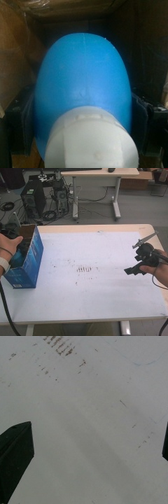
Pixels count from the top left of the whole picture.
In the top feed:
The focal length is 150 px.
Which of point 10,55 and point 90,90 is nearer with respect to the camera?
point 90,90

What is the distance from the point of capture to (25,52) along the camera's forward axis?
5.14 inches

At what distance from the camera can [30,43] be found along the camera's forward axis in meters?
0.145

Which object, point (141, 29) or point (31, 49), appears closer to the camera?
point (141, 29)

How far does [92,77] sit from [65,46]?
0.023 metres

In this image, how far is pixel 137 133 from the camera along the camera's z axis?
0.084 meters

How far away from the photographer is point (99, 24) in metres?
0.226

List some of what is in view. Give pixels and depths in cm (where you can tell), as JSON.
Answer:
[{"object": "blue rounded bottle", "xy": [83, 80], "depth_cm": 7.2}, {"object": "white cap", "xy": [91, 139]}]

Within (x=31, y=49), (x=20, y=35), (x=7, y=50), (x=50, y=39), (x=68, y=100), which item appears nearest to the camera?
(x=68, y=100)

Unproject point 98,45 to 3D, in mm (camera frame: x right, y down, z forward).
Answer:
(7, -20, 82)

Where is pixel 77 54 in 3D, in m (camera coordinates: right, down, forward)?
(-0.004, -0.015, 0.077)

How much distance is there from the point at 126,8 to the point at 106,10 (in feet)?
0.124

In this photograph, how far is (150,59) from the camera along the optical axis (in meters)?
0.105

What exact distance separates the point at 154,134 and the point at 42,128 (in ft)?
0.178

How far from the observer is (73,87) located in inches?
2.81

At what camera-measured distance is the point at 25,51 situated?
13.1 centimetres

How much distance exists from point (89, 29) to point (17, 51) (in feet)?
0.475

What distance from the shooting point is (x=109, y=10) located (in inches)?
6.94
